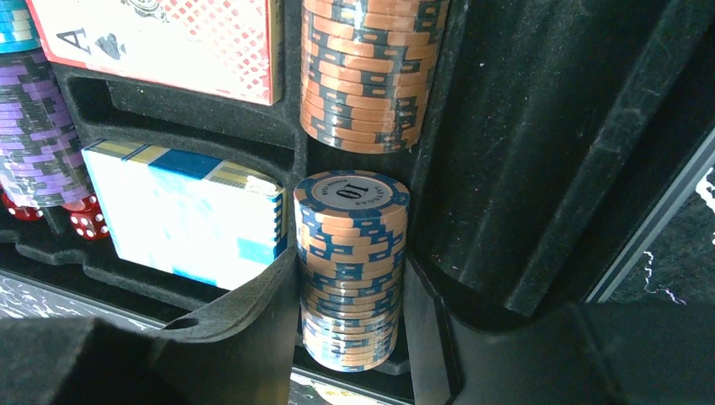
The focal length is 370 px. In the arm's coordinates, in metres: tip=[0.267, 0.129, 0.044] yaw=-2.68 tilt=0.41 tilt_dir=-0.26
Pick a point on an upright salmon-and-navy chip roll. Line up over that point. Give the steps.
Upright salmon-and-navy chip roll: pixel (350, 262)
Where the gripper would land: (353, 253)
Error right in the picture ≈ 0.007 m
Error up in the picture ≈ 0.018 m (measured parallel to the ground, though from here the point appears below the landing spot)
Picture right, in the arm's axes = (cos(yaw), sin(yaw)) = (cos(-2.68), sin(-2.68)) = (-0.895, -0.445)
Picture up, in the arm's axes = (-sin(yaw), cos(yaw)) = (0.445, -0.895)
Move = error right × picture right + error up × picture up = 0.007 × (-0.895, -0.445) + 0.018 × (0.445, -0.895) = (0.002, -0.019) m
Target = tip + move = (0.267, 0.129) + (0.002, -0.019) = (0.269, 0.110) m
Distance to move = √(0.002² + (-0.019)²) = 0.019 m
Lined up before moving (within 0.02 m)? 0.019 < 0.02, so yes
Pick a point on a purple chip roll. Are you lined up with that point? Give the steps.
Purple chip roll: pixel (37, 126)
Where the gripper would land: (353, 253)
Error right in the picture ≈ -0.132 m
Error up in the picture ≈ 0.042 m
Picture right, in the arm's axes = (cos(yaw), sin(yaw)) = (cos(-2.68), sin(-2.68)) = (-0.895, -0.445)
Picture up, in the arm's axes = (-sin(yaw), cos(yaw)) = (0.445, -0.895)
Move = error right × picture right + error up × picture up = -0.132 × (-0.895, -0.445) + 0.042 × (0.445, -0.895) = (0.137, 0.021) m
Target = tip + move = (0.267, 0.129) + (0.137, 0.021) = (0.404, 0.150) m
Distance to move = √(0.137² + 0.021²) = 0.139 m
Lined up (within 0.02 m)? 0.139 ≥ 0.02, so no
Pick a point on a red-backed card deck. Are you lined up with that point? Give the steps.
Red-backed card deck: pixel (169, 43)
Where the gripper would land: (353, 253)
Error right in the picture ≈ -0.061 m
Error up in the picture ≈ 0.076 m
Picture right, in the arm's axes = (cos(yaw), sin(yaw)) = (cos(-2.68), sin(-2.68)) = (-0.895, -0.445)
Picture up, in the arm's axes = (-sin(yaw), cos(yaw)) = (0.445, -0.895)
Move = error right × picture right + error up × picture up = -0.061 × (-0.895, -0.445) + 0.076 × (0.445, -0.895) = (0.088, -0.041) m
Target = tip + move = (0.267, 0.129) + (0.088, -0.041) = (0.355, 0.088) m
Distance to move = √(0.088² + (-0.041)²) = 0.097 m
Lined up (within 0.02 m)? 0.097 ≥ 0.02, so no
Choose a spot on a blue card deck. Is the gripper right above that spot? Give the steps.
Blue card deck: pixel (185, 215)
Where the gripper would land: (353, 253)
Error right in the picture ≈ -0.076 m
Error up in the picture ≈ 0.006 m
Picture right, in the arm's axes = (cos(yaw), sin(yaw)) = (cos(-2.68), sin(-2.68)) = (-0.895, -0.445)
Picture up, in the arm's axes = (-sin(yaw), cos(yaw)) = (0.445, -0.895)
Move = error right × picture right + error up × picture up = -0.076 × (-0.895, -0.445) + 0.006 × (0.445, -0.895) = (0.071, 0.028) m
Target = tip + move = (0.267, 0.129) + (0.071, 0.028) = (0.338, 0.157) m
Distance to move = √(0.071² + 0.028²) = 0.076 m
Lined up (within 0.02 m)? 0.076 ≥ 0.02, so no
